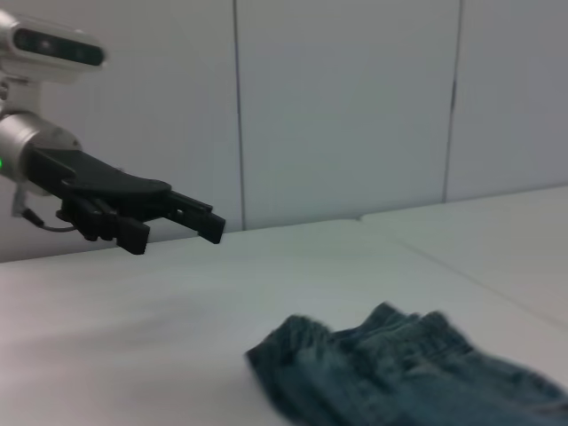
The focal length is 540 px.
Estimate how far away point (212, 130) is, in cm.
78.0
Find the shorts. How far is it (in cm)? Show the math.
Pixel: (408, 372)
Opposite edges: (250, 364), (516, 364)
Apparent size = 516 - 250 = 266 px
Real size ≈ 22.0 cm
Depth = focal length · real size / apparent size = 540 · 22.0 / 266 = 44.7 cm
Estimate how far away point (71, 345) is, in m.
0.513
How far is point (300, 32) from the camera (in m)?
0.786
